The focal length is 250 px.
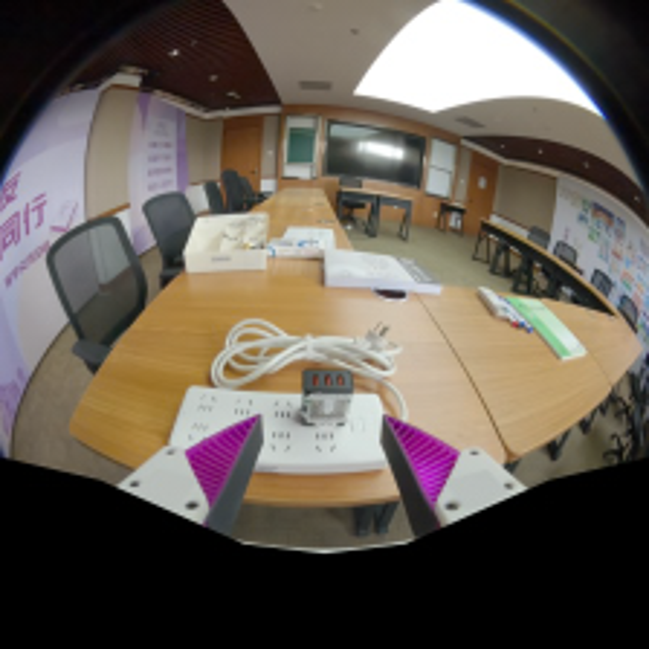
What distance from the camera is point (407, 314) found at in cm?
48.1

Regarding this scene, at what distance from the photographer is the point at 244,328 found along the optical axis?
0.335 meters

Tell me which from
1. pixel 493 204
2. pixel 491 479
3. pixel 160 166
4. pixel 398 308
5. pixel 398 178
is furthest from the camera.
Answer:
pixel 493 204

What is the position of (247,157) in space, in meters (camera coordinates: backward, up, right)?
(-4.442, 3.586, -1.671)

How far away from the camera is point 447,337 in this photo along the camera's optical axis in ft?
1.394

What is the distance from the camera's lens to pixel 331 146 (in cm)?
441.9

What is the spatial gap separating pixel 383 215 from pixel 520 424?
5.598m

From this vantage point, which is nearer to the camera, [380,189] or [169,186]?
[169,186]

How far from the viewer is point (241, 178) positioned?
2.430 meters

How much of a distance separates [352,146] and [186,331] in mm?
5623

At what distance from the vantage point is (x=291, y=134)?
4.220 metres

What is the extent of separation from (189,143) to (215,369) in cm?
514.3

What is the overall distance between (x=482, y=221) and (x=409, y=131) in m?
2.828

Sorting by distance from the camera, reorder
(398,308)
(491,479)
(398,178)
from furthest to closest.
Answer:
(398,178) → (398,308) → (491,479)

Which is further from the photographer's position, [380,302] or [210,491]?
[380,302]

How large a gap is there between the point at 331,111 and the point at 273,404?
5.851m

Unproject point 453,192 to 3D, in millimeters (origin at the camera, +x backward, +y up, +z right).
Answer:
(-5086, 3251, 3194)

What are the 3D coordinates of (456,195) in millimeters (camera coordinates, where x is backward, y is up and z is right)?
(-5159, 3224, 3313)

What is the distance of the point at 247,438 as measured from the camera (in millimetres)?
115

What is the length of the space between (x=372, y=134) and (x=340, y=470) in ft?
19.543

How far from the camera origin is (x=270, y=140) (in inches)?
168.69

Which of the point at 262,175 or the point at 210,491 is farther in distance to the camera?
the point at 262,175

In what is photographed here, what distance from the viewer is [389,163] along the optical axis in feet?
15.354
